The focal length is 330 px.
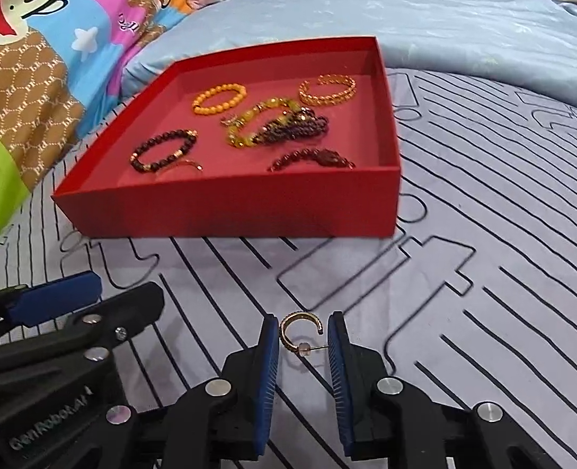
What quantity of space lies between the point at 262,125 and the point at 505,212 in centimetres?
21.3

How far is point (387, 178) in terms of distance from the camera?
0.15 metres

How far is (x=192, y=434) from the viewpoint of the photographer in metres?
0.06

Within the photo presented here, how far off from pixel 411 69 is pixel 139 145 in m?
0.31

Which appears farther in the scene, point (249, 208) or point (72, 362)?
point (249, 208)

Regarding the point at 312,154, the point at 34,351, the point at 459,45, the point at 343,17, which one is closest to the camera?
the point at 34,351

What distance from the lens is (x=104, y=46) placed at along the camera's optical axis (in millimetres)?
429

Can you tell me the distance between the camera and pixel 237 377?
0.286 feet

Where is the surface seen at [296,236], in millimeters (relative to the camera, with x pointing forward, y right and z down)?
(192, 5, 1)

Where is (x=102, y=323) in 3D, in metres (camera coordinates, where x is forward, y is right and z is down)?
(0.099, -0.066, 0.030)

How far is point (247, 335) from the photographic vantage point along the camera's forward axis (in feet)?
0.53

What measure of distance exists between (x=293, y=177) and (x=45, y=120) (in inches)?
15.92

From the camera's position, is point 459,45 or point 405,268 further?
point 459,45

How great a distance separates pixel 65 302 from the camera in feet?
0.46

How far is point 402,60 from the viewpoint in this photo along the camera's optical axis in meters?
0.33

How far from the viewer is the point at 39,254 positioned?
0.24 m

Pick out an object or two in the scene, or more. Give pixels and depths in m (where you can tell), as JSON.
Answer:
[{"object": "small gold hoop earring", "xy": [300, 331]}, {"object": "red tray", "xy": [229, 212], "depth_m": 0.185}]

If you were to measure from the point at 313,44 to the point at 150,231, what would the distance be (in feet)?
0.84
